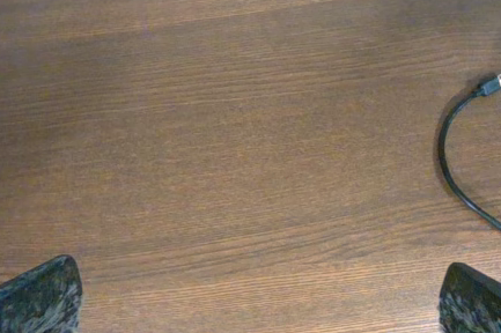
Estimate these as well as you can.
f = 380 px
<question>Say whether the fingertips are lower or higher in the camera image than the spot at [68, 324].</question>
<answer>Higher</answer>
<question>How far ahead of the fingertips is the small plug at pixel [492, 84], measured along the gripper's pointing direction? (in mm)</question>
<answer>Approx. 292 millimeters</answer>
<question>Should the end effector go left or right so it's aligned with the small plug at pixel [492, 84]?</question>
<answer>Right</answer>
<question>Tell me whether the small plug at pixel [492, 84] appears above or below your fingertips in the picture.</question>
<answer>Above</answer>
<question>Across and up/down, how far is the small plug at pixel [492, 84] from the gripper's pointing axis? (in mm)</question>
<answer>Right by 224 millimeters / down by 35 millimeters</answer>
